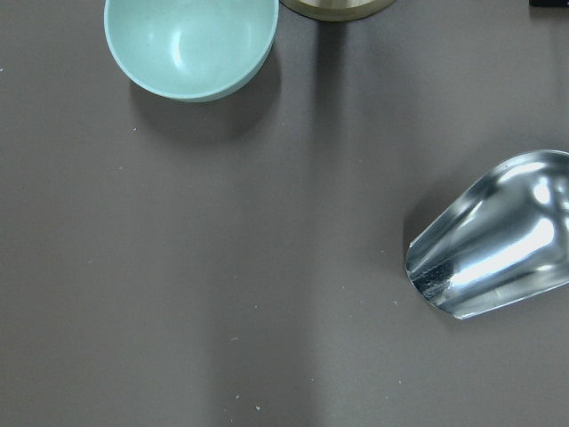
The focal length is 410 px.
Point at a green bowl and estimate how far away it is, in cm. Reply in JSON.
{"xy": [186, 44], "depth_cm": 35.8}
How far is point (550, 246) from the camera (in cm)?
29.9
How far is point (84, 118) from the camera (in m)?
0.370
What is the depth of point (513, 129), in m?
0.333
